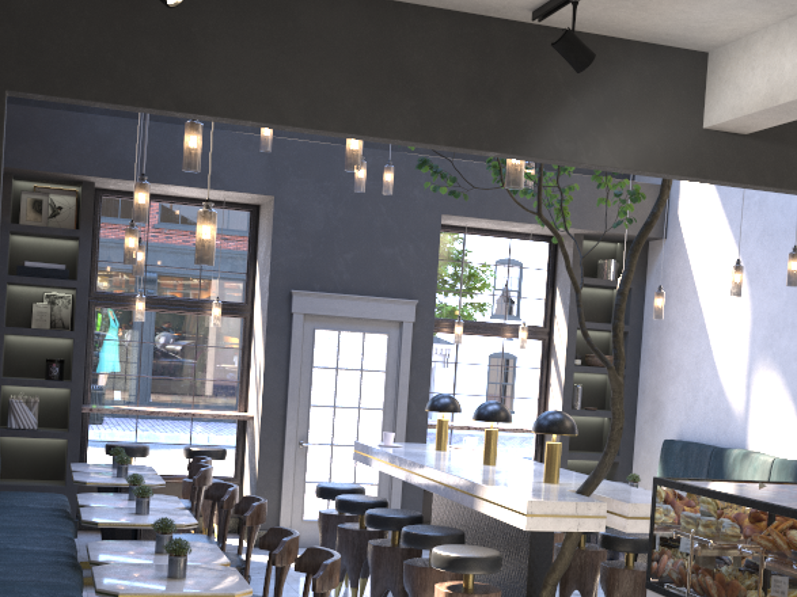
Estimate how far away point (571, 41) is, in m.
4.032
